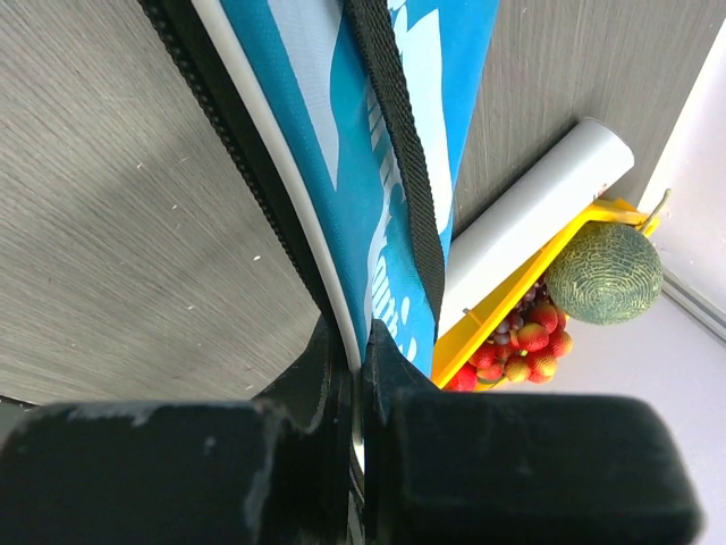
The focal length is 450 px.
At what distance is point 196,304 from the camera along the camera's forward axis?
33.4 cm

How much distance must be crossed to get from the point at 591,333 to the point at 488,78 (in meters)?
0.608

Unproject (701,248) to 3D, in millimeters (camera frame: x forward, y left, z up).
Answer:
(676, -518, 41)

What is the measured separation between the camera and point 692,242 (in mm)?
683

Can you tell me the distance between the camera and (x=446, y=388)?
0.637 meters

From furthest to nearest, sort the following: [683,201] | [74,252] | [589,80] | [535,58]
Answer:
[683,201] → [589,80] → [535,58] → [74,252]

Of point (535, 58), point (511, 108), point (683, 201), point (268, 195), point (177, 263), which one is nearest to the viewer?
point (268, 195)

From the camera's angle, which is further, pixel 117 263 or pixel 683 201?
pixel 683 201

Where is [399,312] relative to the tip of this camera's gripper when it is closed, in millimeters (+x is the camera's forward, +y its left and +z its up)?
(33, -18, 3)

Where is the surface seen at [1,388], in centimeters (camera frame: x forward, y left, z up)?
(29.1, 24.0, -7.5)

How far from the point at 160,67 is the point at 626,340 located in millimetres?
812

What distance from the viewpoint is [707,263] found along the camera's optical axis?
26.91 inches

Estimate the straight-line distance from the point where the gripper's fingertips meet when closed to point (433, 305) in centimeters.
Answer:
7.7

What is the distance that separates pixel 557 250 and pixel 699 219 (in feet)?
1.120

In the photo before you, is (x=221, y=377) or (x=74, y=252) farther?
(x=221, y=377)

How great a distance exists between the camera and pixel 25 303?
0.258 m

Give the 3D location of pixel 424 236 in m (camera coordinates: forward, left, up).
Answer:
(0.179, -0.024, 0.015)

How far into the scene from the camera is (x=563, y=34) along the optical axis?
0.336 metres

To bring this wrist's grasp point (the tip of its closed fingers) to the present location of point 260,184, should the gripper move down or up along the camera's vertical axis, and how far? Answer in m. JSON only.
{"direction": "up", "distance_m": 0.034}

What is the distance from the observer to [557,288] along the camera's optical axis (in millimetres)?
502

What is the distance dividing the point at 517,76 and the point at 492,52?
0.140 ft

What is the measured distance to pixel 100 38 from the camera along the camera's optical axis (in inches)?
7.39

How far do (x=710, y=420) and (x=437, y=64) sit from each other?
2.588ft

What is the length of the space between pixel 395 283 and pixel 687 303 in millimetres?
792

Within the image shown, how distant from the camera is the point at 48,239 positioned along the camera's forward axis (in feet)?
0.779

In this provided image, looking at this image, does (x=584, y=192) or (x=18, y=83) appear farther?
(x=584, y=192)

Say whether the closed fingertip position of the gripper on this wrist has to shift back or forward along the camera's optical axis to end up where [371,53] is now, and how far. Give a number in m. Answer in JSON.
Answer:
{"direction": "back", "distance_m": 0.026}
